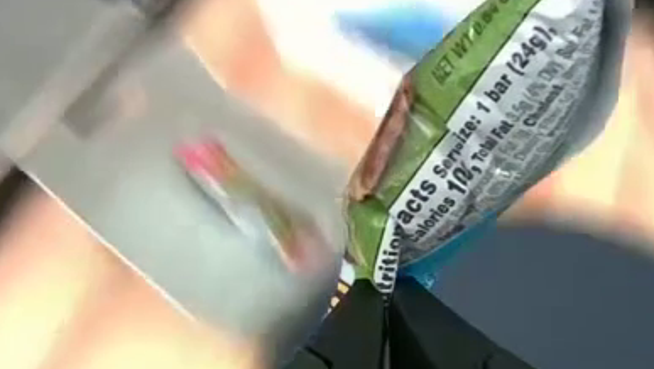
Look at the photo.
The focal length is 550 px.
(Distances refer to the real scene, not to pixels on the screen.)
Question: Estimate the distance that separates point (289, 126) and point (431, 171).
Answer: 345 mm.

Question: What's the distance between point (433, 99) and the green-and-red multicoloured granola bar located at (487, 102)? Answer "unknown" if you can't see it.
Answer: 10 mm.

Question: Camera distance of point (277, 154)?
Answer: 424 mm.

